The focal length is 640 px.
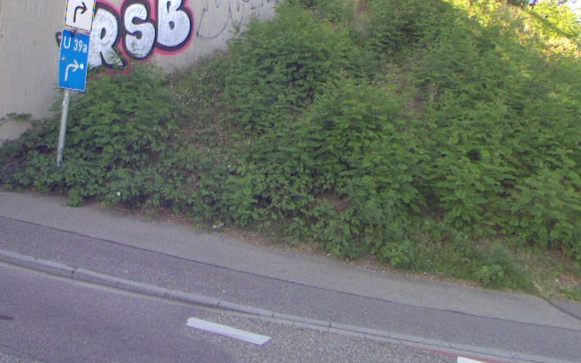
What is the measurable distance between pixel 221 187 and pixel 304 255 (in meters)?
1.78

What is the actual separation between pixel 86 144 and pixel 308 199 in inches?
151

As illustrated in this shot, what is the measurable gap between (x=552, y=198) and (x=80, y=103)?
24.0ft

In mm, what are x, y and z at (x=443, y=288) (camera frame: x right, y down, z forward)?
(1670, 1143, 7814)

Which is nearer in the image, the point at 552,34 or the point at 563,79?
the point at 563,79

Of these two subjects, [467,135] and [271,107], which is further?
[271,107]

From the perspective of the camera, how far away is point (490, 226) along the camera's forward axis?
8945mm

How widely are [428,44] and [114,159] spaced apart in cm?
606

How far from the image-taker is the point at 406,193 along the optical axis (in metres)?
8.93

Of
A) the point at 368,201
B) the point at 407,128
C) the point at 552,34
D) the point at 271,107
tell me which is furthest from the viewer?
the point at 552,34

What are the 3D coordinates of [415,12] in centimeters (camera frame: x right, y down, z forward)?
(246, -329, 1343)

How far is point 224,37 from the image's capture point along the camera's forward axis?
14.3 metres

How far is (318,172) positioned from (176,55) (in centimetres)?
520

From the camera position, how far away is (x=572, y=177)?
929 cm

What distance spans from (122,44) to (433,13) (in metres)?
6.30

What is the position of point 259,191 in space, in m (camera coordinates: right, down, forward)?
(-0.43, 0.14, 8.83)

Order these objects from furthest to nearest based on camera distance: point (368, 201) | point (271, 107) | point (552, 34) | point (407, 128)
point (552, 34) → point (271, 107) → point (407, 128) → point (368, 201)

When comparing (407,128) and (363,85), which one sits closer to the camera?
(407,128)

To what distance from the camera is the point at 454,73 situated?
11208mm

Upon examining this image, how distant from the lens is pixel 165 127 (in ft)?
36.1

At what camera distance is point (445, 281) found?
8140 mm

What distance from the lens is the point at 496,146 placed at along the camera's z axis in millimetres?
9371

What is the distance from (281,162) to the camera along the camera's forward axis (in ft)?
30.7
